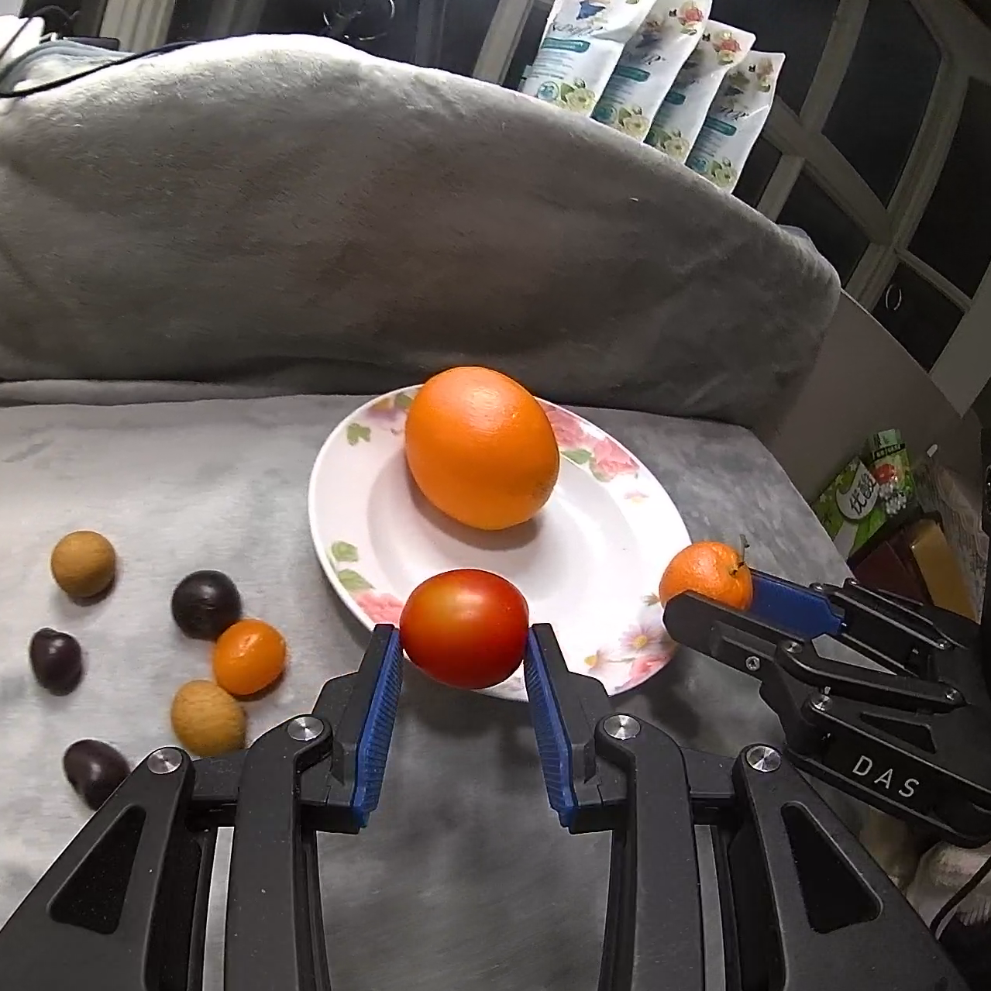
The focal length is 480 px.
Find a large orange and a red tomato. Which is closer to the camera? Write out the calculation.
Large orange: at (480, 449), depth ≈ 18.9 cm
Red tomato: at (464, 627), depth ≈ 11.1 cm
Compare the depths: 11.1 < 18.9
Answer: red tomato
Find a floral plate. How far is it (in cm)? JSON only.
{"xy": [349, 496], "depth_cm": 19.6}
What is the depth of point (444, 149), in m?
0.18
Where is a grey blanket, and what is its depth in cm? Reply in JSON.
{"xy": [85, 465], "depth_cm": 18.6}
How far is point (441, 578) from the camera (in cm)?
12.1
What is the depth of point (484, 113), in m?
0.17
